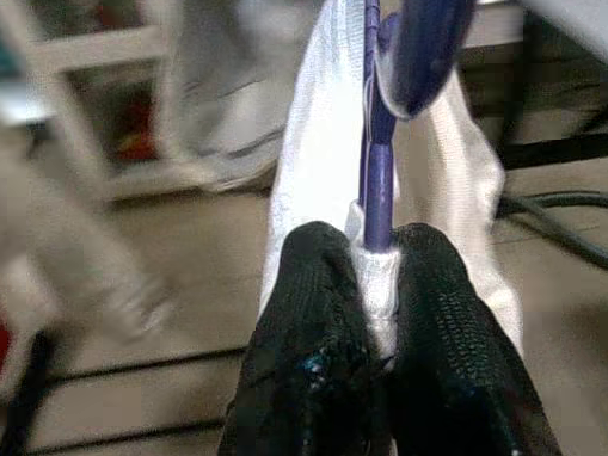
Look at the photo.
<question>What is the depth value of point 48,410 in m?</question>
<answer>0.958</answer>
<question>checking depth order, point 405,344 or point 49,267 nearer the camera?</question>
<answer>point 405,344</answer>
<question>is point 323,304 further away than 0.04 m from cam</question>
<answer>Yes.</answer>
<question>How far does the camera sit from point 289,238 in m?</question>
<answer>0.082</answer>
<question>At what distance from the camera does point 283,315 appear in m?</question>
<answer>0.067</answer>
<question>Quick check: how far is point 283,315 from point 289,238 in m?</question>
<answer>0.018</answer>
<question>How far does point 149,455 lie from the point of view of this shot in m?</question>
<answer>0.868</answer>
